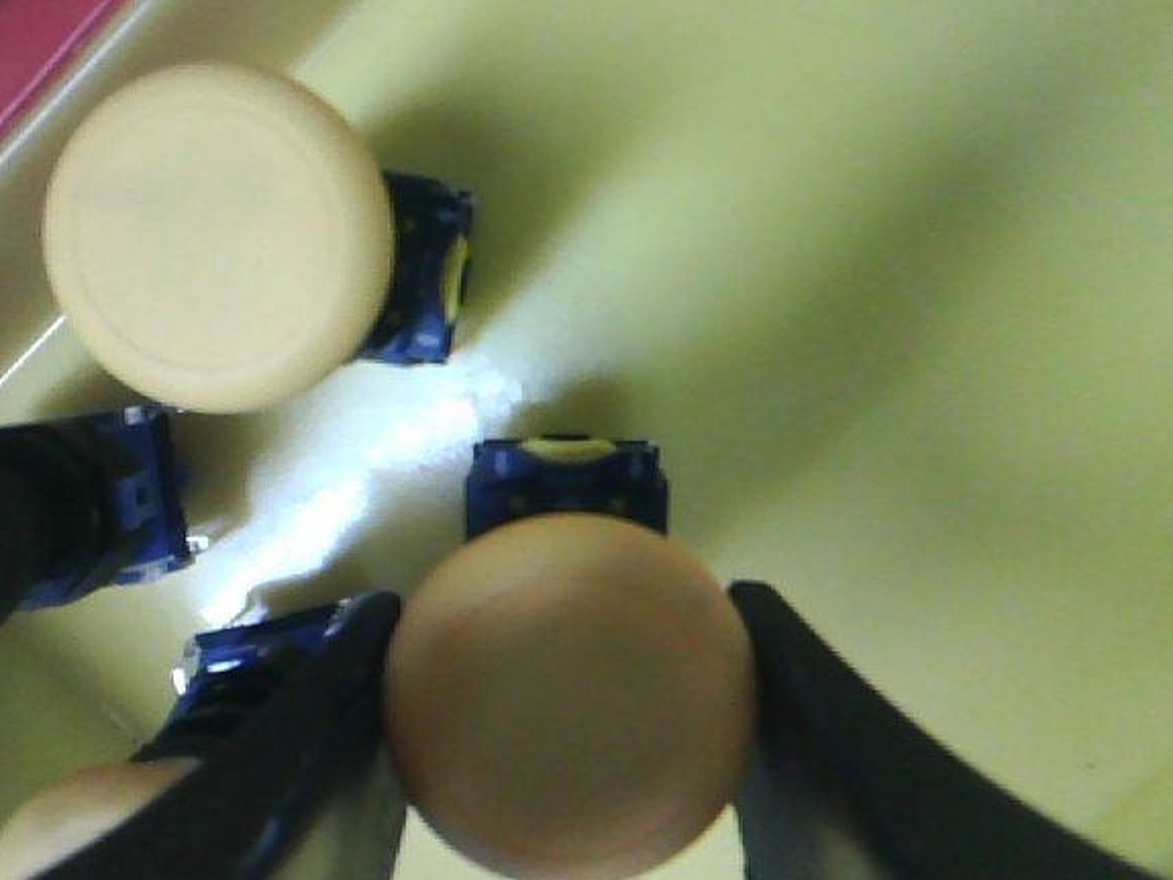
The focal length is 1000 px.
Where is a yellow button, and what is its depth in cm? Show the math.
Location: (221, 241)
Edges: (122, 91), (316, 381)
Apparent size = sqrt((316 - 122)^2 + (381 - 91)^2) = 349 px
Actual size: about 3.8 cm
Depth = focal length * actual size / apparent size = 1000 * 3.8 / 349 = 10.9 cm
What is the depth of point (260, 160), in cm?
11.1
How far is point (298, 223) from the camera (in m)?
0.111
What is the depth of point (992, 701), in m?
0.187
